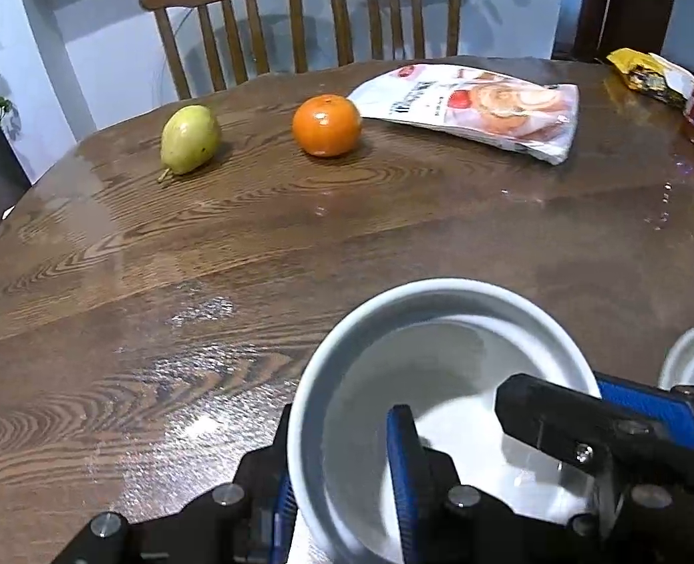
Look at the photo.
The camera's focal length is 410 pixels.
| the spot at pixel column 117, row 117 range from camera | 117 cm. |
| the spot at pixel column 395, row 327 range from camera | 11 cm. |
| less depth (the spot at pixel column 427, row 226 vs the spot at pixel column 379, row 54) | The spot at pixel column 427, row 226. |
